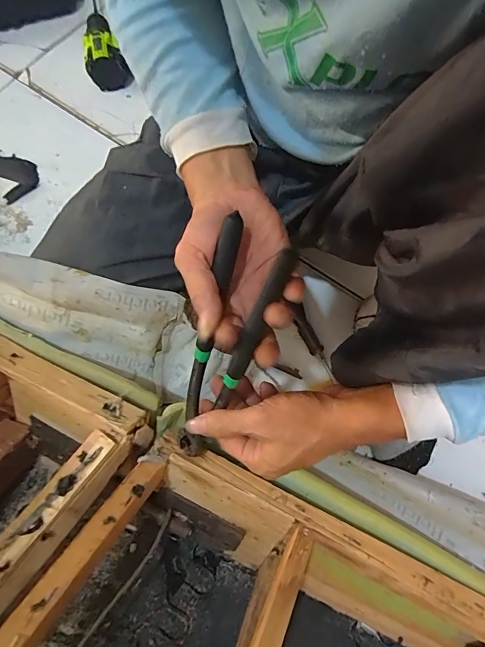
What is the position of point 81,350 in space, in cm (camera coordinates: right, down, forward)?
(-18.6, 3.4, 47.4)

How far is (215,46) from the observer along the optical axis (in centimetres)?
34.5

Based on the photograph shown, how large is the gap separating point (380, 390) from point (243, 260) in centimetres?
15.9

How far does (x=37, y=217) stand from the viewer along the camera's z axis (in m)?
0.671

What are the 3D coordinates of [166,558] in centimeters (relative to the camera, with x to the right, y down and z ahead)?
(-8.1, 26.0, 42.6)

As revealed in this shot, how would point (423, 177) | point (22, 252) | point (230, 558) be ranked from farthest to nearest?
point (22, 252)
point (230, 558)
point (423, 177)

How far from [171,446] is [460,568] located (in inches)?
12.09

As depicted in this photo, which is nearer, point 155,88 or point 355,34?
point 355,34

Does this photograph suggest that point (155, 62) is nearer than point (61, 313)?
Yes

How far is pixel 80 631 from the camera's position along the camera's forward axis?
0.373m

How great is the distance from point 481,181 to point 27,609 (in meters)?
0.371

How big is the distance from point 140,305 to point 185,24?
266mm

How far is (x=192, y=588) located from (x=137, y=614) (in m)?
0.058

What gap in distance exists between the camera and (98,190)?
44.7 cm

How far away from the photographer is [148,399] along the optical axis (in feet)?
1.364

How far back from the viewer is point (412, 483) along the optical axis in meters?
0.432

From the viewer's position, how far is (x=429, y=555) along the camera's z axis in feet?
1.175

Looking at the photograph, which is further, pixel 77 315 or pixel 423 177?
pixel 77 315

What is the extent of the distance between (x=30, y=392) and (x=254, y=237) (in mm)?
279

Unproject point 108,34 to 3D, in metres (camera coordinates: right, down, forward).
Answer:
(-0.226, -0.497, 0.715)

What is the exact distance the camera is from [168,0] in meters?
0.332

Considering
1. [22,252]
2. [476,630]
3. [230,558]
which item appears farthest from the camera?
[22,252]

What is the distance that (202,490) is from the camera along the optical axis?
378 millimetres
